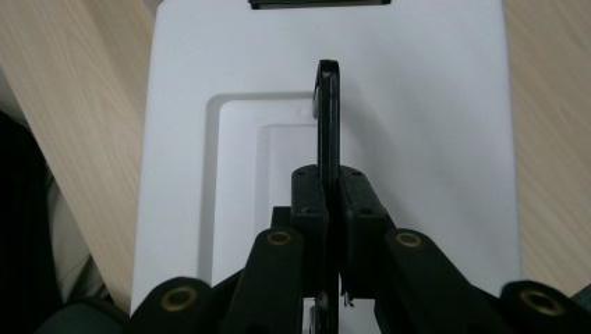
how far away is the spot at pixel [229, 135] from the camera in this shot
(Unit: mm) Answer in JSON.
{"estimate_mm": 141}
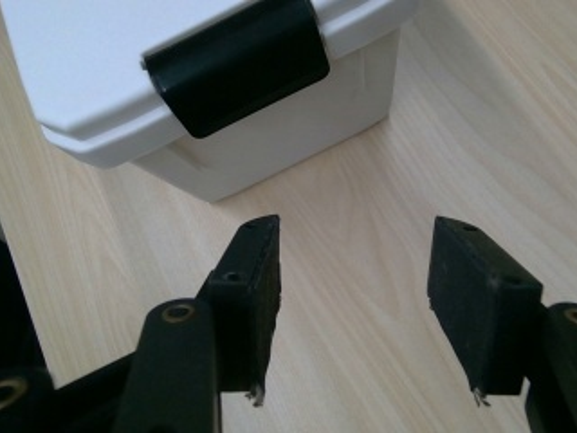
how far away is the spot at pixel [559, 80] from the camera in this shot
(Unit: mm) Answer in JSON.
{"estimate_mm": 265}
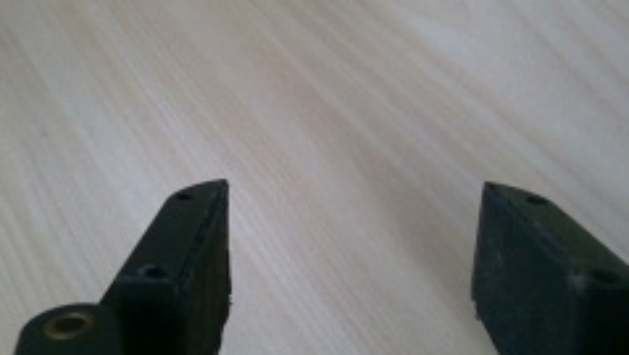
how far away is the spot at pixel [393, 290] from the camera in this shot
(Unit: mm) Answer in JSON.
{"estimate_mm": 176}
